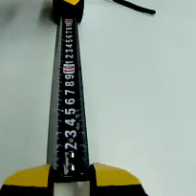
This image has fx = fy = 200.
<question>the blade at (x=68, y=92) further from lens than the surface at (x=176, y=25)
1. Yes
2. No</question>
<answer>2</answer>
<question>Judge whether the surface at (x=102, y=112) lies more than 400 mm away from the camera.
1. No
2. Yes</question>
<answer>1</answer>
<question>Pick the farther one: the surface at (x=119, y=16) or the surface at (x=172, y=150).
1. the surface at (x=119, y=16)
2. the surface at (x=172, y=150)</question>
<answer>1</answer>
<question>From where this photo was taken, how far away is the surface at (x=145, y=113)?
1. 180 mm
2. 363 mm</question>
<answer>1</answer>
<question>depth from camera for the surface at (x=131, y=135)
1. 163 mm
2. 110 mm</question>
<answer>1</answer>
